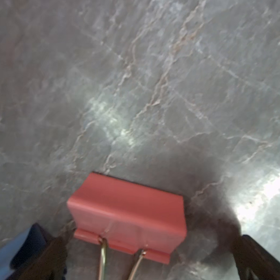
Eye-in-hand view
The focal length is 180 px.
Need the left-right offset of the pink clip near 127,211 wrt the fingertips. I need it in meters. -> 0.010 meters left
